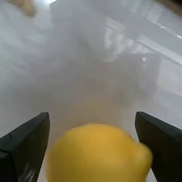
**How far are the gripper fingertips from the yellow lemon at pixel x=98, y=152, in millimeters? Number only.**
25

